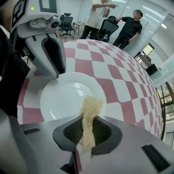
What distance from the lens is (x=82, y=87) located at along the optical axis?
5.49 inches

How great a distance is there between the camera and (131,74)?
0.243 meters

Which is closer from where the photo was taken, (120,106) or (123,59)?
(120,106)

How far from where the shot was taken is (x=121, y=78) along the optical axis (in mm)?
200

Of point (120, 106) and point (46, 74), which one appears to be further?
point (120, 106)

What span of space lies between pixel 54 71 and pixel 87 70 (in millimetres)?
104

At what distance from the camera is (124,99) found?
0.504 feet

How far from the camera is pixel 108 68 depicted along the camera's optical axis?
0.207 m

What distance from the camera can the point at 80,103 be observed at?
12.1cm

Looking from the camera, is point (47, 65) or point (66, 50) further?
point (66, 50)

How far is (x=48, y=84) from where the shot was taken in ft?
0.382

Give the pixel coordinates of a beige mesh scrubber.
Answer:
(91, 108)

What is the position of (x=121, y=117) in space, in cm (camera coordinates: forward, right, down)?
(12.4, 9.9, 9.0)

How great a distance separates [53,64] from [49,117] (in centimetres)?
11.2

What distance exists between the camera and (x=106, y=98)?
142 mm

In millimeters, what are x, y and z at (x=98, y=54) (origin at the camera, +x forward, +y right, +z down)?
(243, 59, -165)

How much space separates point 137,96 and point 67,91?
0.274 m

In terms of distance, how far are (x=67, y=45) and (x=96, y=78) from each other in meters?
0.249
